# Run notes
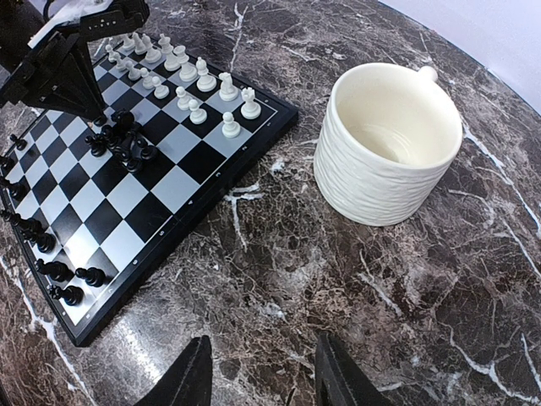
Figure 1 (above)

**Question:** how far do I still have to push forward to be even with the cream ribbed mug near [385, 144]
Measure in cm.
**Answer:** 15.7 centimeters

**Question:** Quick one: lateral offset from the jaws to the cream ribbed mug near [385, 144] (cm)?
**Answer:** 9.8 centimeters to the right

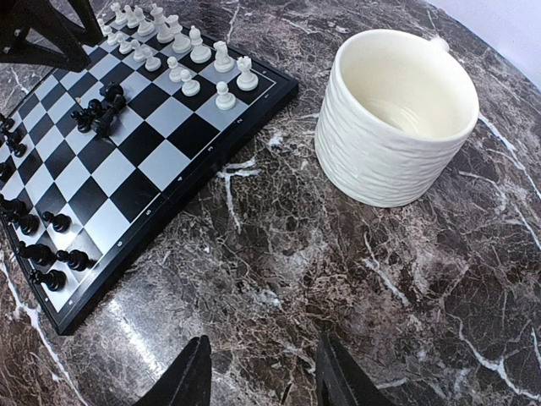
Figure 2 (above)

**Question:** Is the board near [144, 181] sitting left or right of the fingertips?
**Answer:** left

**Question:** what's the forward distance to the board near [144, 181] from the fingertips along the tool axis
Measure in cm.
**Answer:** 13.1 centimeters

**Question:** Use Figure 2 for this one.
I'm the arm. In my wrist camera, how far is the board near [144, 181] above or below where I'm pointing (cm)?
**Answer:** 1.4 centimeters up

